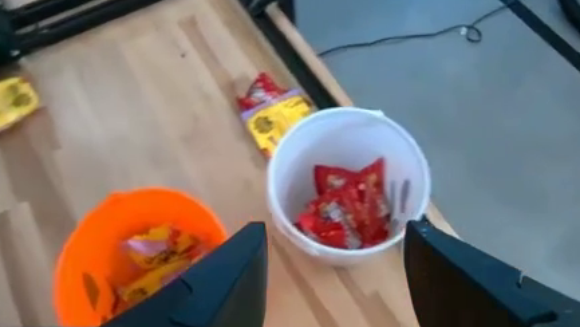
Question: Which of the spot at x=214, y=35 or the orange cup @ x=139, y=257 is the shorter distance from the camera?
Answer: The orange cup @ x=139, y=257 is in front.

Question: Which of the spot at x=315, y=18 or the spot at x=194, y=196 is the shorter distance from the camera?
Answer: The spot at x=194, y=196 is in front.

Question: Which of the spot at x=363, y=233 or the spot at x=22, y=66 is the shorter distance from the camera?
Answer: The spot at x=363, y=233 is in front.

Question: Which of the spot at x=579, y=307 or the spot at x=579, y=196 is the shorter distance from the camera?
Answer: The spot at x=579, y=307 is in front.

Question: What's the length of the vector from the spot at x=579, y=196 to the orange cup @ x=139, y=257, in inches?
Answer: Estimated: 58.5 inches.

